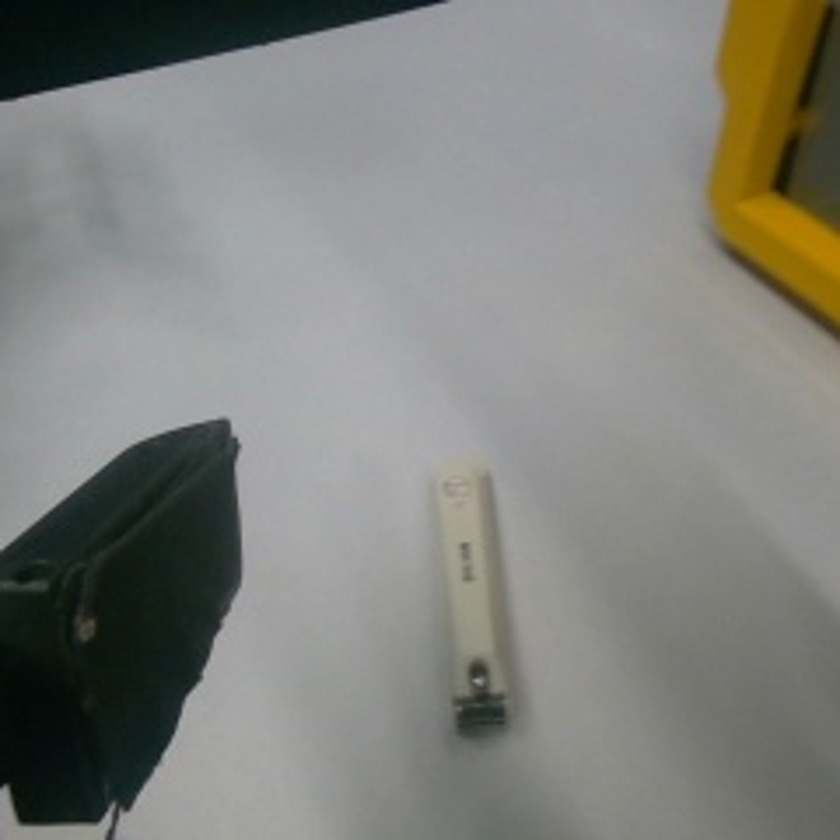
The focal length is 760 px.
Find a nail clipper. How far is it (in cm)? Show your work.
Location: (467, 596)
Edges: (462, 465), (484, 727)
Size in pixels = sqrt((484 - 462)**2 + (727 - 465)**2) = 263 px
Actual size ~ 6.6 cm
Depth = focal length * actual size / size in pixels = 760 * 6.6 / 263 = 19.1 cm
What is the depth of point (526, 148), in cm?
32.5
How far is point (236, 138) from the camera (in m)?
0.336
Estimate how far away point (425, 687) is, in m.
0.171
